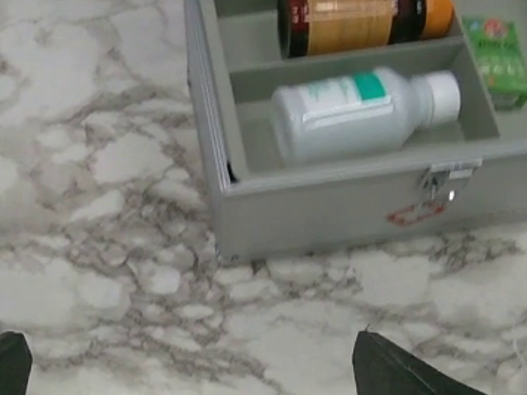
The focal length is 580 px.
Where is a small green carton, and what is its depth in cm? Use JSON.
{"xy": [495, 61], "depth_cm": 34.3}
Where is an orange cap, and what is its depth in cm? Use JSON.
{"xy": [435, 11], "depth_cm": 33.9}
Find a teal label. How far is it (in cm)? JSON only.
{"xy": [370, 86], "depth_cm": 31.0}
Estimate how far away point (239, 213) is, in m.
0.322
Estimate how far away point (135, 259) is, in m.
0.411
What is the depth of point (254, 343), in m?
0.392
